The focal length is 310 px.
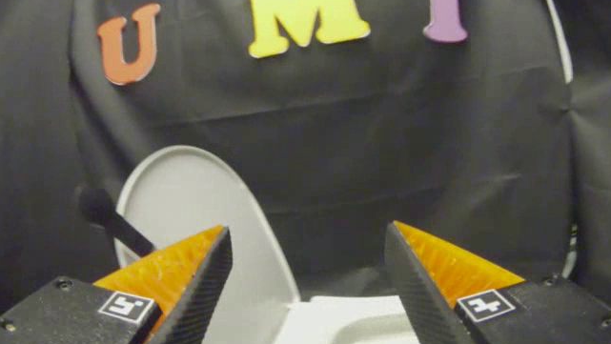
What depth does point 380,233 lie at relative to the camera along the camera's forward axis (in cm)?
110.6

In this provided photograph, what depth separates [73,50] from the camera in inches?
37.64

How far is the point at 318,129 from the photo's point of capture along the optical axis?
3.229 feet

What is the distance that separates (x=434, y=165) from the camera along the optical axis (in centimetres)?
98.4

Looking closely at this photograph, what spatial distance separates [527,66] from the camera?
760 mm

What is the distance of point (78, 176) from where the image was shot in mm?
1095

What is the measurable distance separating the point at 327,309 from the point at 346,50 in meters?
0.826

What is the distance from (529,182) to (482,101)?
14.74 inches

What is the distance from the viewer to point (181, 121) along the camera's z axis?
3.392ft

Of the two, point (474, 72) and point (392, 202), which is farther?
point (392, 202)

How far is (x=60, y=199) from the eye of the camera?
100.3 cm

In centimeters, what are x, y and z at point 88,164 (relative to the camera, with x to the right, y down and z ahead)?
(-95.7, 2.3, 111.6)

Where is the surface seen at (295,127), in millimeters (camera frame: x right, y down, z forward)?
(-34, -166, 992)

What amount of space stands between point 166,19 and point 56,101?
0.639 m

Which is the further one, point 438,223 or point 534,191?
point 438,223

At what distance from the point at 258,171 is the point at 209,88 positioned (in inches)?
14.56

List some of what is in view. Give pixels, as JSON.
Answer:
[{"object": "lid", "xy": [198, 192]}]
